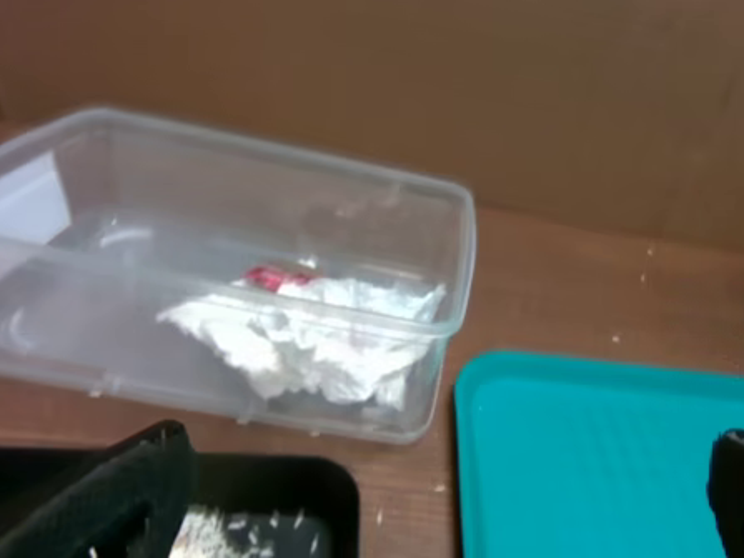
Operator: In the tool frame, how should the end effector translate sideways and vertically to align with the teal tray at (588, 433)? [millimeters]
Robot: Move 97mm right and 212mm down.
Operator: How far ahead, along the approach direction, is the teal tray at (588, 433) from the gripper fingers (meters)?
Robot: 0.223m more.
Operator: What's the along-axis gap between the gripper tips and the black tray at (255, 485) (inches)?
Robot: Estimated 5.2in.
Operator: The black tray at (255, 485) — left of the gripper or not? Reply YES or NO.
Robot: YES.
